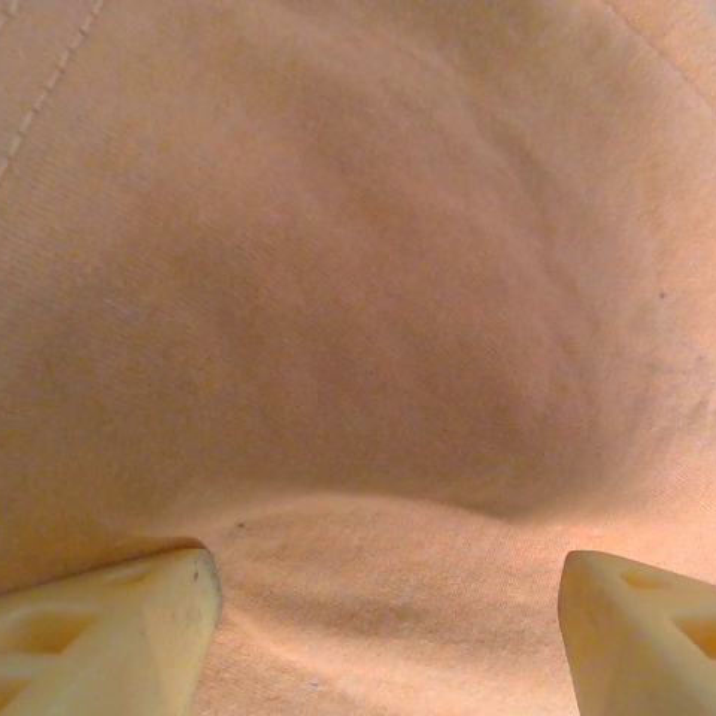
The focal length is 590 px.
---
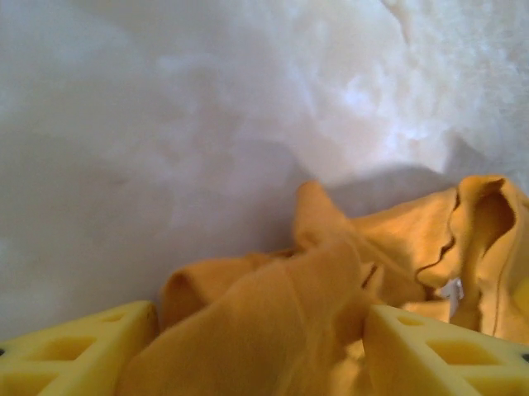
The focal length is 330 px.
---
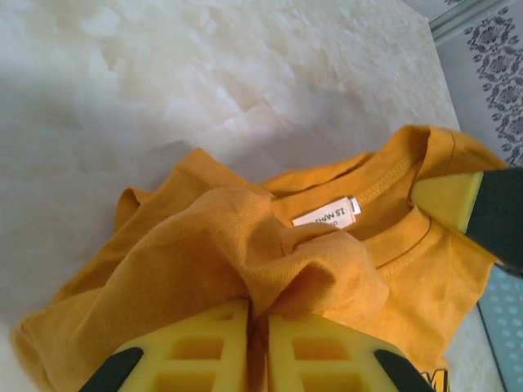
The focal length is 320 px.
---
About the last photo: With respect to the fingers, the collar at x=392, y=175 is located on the right.
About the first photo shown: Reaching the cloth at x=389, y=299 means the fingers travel 0.1 cm to the right, 4.0 cm up and 1.9 cm forward.
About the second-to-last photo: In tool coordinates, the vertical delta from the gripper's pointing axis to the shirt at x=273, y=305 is 1.4 cm up.
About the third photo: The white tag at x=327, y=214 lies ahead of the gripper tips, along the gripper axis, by 10.0 cm.
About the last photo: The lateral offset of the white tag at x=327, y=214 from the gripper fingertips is 4.1 cm to the right.
